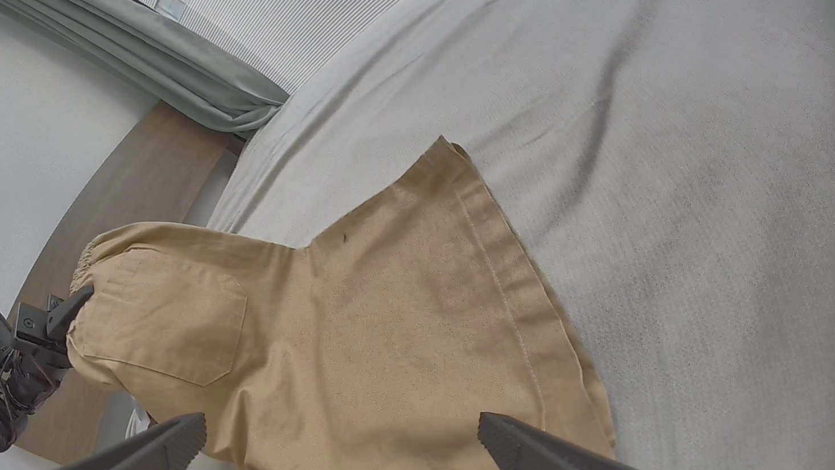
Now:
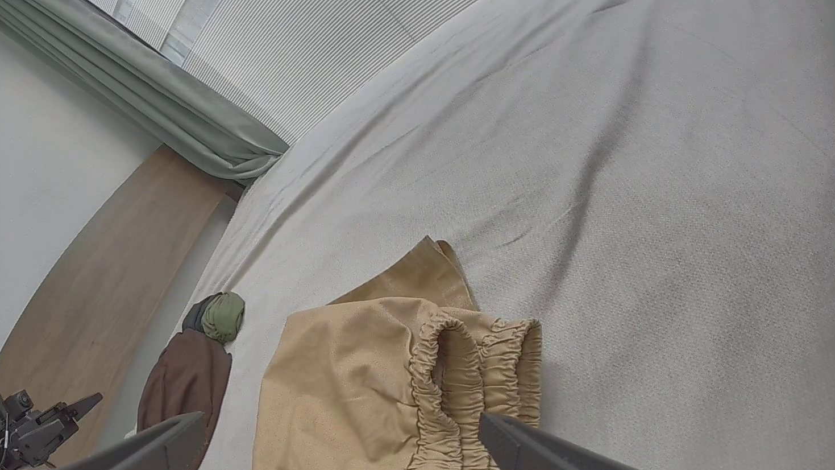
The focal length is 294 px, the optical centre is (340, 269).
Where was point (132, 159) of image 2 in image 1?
[129, 117]
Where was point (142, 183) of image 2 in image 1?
[140, 141]
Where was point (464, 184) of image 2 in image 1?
[477, 95]
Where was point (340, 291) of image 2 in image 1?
[348, 209]
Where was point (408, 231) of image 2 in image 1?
[420, 145]
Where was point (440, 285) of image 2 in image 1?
[456, 188]
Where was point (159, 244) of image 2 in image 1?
[161, 201]
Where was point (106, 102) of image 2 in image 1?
[99, 63]
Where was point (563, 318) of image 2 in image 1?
[595, 208]
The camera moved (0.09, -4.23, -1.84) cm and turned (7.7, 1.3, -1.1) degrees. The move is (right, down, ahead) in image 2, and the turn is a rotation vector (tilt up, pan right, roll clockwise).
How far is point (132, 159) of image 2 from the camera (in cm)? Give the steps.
Match in image 1: (129, 117)
Lens distortion: too large to triangulate
Estimated depth: about 110.1 cm
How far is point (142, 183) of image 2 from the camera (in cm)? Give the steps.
Match in image 1: (140, 141)
Lens distortion: too large to triangulate
Estimated depth: about 108.0 cm
